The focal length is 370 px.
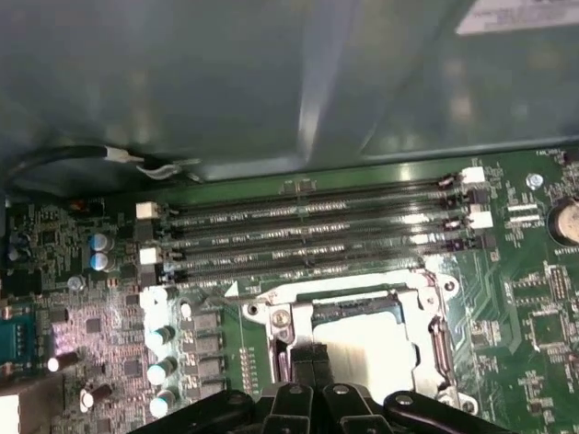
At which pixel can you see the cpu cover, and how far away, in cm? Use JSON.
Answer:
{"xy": [429, 350], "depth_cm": 16.4}

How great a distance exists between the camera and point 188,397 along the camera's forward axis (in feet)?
0.54

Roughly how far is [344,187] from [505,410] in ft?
0.42

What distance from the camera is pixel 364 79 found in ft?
0.32

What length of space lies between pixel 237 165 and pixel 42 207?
3.81 inches

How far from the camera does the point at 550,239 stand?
0.18 m

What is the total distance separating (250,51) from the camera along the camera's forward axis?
85 millimetres

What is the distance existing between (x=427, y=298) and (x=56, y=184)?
0.547 ft

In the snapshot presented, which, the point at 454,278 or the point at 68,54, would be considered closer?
the point at 68,54

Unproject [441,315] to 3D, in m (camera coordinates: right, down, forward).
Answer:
(0.070, 0.046, 0.167)

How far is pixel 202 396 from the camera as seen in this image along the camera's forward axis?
158mm

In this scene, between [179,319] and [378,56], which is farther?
[179,319]

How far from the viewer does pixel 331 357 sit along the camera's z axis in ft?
0.53

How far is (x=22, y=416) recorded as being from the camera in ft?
0.45

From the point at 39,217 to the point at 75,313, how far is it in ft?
0.16

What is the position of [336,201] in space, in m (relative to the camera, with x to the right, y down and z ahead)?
(0.023, -0.007, 0.177)

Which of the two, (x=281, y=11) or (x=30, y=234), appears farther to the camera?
(x=30, y=234)

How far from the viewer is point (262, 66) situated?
0.300 ft

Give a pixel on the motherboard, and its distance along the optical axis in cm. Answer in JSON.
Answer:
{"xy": [539, 301], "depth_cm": 17.5}
